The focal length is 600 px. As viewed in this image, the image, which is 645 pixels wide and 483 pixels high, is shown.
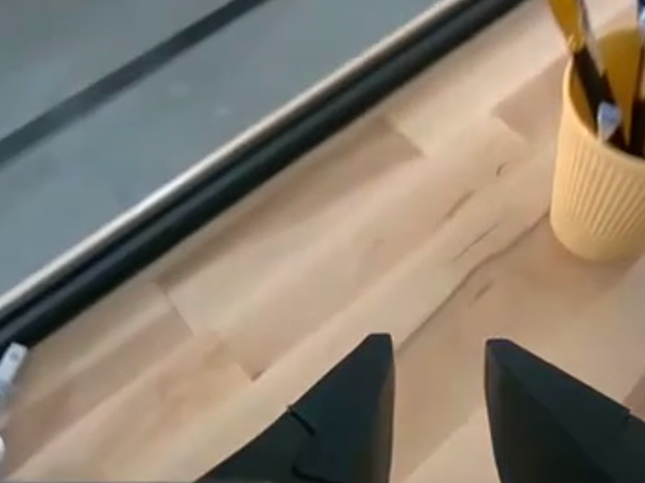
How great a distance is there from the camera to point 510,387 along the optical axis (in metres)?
0.085

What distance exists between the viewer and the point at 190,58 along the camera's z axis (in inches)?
66.67

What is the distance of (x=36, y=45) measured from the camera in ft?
5.925

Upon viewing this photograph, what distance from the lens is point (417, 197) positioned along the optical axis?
1.169ft

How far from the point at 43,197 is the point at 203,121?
426 millimetres

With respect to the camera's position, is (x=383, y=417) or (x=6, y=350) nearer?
(x=383, y=417)

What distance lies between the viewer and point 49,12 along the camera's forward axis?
6.135ft

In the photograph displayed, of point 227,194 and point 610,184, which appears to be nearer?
point 610,184

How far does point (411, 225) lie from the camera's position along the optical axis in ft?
1.143

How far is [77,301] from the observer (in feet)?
1.134

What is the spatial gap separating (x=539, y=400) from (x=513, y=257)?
266 mm

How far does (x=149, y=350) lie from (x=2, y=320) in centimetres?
8.0

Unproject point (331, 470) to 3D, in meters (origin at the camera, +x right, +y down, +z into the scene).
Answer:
(0.001, 0.023, 0.061)

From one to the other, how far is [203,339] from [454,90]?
22.3 cm

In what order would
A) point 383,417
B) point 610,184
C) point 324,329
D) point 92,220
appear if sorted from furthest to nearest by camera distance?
1. point 92,220
2. point 324,329
3. point 610,184
4. point 383,417

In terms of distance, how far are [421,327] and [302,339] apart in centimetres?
6.4

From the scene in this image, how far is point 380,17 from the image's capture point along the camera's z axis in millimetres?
1667

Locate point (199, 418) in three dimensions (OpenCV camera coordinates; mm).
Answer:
(-62, 91, 312)

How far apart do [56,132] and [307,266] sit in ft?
4.866

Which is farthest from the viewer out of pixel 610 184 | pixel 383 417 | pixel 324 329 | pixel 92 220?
pixel 92 220

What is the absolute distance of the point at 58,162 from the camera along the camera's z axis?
1.584m

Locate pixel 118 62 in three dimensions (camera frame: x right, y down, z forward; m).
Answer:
(-0.556, -0.492, 1.728)
